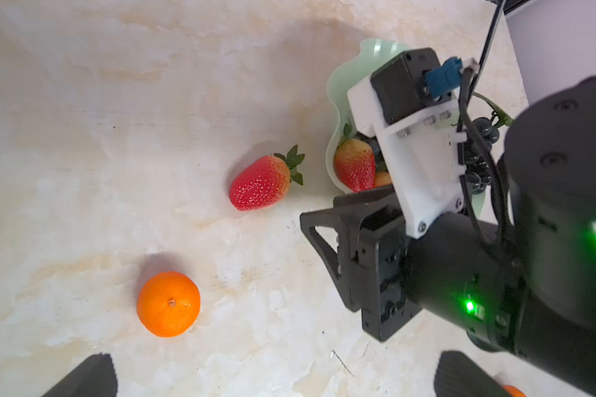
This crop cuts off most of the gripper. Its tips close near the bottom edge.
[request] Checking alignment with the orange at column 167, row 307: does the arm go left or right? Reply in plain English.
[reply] Going by the photo, left.
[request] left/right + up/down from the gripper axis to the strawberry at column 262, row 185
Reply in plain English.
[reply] Go 6 millimeters left and 50 millimeters down.
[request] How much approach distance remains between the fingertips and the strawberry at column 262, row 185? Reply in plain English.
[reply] Around 204 millimeters forward.
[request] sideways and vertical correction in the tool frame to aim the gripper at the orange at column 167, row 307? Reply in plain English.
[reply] The gripper should go 71 millimeters left and 93 millimeters down.
